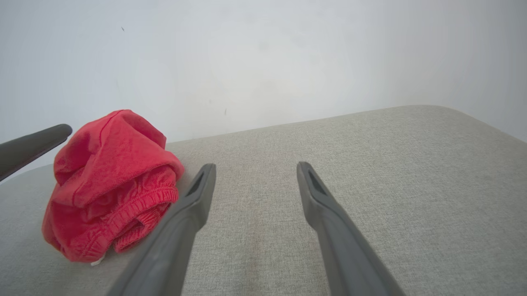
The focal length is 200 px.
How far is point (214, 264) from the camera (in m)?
0.178
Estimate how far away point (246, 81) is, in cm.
54.0
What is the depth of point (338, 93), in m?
0.551
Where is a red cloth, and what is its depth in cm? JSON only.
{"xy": [117, 172], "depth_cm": 17.6}
